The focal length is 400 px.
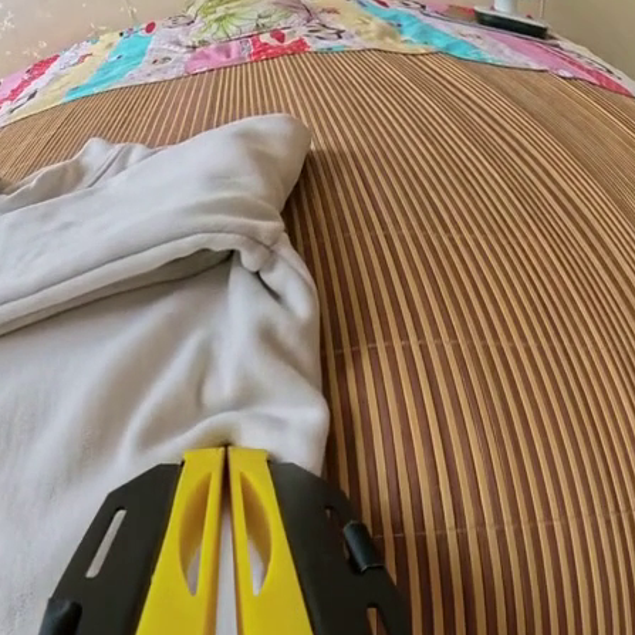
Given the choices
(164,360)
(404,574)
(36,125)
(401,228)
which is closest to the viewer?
(404,574)

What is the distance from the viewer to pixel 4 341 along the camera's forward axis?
20.3 cm

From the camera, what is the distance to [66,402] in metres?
0.170

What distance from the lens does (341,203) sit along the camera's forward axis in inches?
11.97

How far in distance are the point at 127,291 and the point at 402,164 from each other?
25.3 centimetres

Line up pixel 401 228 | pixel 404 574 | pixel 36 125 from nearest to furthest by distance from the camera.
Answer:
pixel 404 574 < pixel 401 228 < pixel 36 125

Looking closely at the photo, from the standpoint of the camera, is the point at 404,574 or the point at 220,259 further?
the point at 220,259

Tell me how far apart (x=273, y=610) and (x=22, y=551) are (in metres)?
0.144

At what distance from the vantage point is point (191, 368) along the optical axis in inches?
7.15

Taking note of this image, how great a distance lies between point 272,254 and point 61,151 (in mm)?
428

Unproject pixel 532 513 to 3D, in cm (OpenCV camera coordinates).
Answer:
(10.0, 7.6, 15.3)

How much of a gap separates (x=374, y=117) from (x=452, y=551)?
0.417 m

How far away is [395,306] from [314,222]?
92mm

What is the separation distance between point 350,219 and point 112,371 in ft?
0.622

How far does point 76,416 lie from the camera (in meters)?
0.163

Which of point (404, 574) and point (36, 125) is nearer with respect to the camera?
point (404, 574)

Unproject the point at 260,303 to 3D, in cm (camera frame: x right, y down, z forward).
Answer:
(-2.7, -0.7, 19.5)

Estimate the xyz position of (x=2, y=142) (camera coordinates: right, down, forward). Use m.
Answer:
(-0.492, -0.352, 0.540)

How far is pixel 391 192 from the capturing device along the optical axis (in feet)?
1.037

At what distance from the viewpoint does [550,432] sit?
18.2 cm

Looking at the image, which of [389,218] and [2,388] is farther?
[389,218]

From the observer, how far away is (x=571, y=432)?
183 millimetres

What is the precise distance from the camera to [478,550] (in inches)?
5.57
